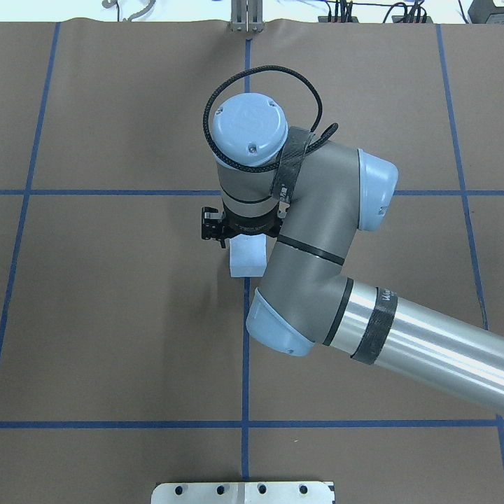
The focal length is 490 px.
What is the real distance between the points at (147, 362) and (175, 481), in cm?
18.3
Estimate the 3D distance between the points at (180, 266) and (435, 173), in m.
0.506
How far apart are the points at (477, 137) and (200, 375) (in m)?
0.683
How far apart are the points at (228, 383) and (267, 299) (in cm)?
33.4
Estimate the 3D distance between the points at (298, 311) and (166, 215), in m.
0.465
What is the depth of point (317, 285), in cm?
48.6
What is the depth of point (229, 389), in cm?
77.6
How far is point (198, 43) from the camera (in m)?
1.020
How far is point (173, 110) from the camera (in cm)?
96.5
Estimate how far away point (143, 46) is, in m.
1.018
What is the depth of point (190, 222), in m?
0.878
